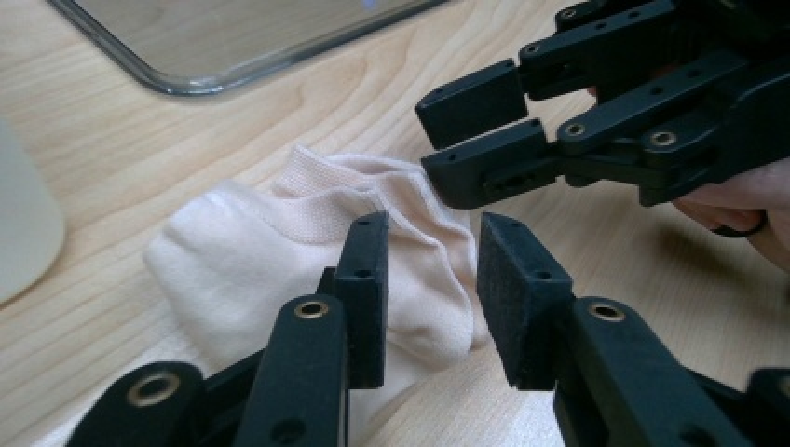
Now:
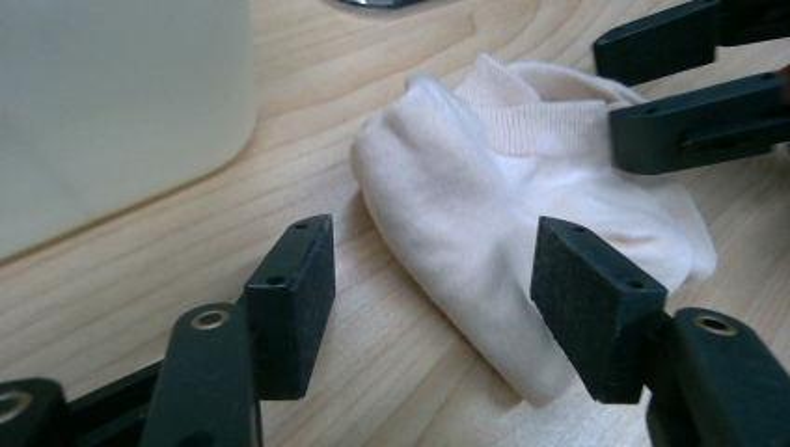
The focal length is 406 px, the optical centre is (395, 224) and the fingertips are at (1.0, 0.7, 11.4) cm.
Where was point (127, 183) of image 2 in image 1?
out of view
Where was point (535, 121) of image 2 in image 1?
[332, 209]
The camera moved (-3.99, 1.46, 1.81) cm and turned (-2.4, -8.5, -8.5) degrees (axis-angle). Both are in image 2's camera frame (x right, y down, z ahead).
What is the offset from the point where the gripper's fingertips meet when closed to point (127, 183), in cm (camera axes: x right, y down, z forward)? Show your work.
Match in image 1: out of view, so can't triangulate
Depth by eye ≈ 10.3 cm
Right of the camera = (x - centre x) · depth / focal length = (127 - 395) · 10.3 / 406 = -6.8 cm
Down from the camera = (y - centre y) · depth / focal length = (183 - 224) · 10.3 / 406 = -1.0 cm
Offset = (right, down, depth) - fingertips = (-6.8, -1.0, 10.3) - (1.0, 0.7, 11.4) = (-7.8, -1.7, -1.1) cm
Is that point where the fingertips would close? no
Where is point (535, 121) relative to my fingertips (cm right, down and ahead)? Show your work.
Match in image 1: (332, 209)
Lens distortion: small
With the camera's turn undone = (332, 209) rotated by (2.4, 8.5, 8.5) degrees = (397, 188)
Shift in x = 397 - 535 = -138 px
Pixels from centre = 397 - 395 = 2 px
Depth = (focal length · move right - pixels from centre · move ahead) / shift = (406 · (-3.99) - 2 · 1.81) / (-138) = (-1619.94 - 3.62) / (-138) = -1623.56 / (-138) = 11.8 cm
Right of the camera = (x - centre x) · depth / focal length = (535 - 395) · 11.8 / 406 = 4.1 cm
Down from the camera = (y - centre y) · depth / focal length = (121 - 224) · 11.8 / 406 = -3.0 cm
Offset = (right, down, depth) - fingertips = (4.1, -3.0, 11.8) - (1.0, 0.7, 11.4) = (3.1, -3.7, 0.4) cm
Is that point where the fingertips would close? no
